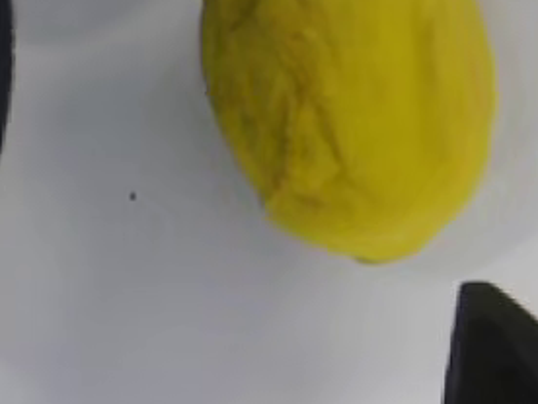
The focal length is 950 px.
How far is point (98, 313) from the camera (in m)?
0.220
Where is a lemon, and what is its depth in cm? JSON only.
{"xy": [347, 59], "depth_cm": 16.0}
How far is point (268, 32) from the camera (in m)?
0.161
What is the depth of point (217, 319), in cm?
21.4
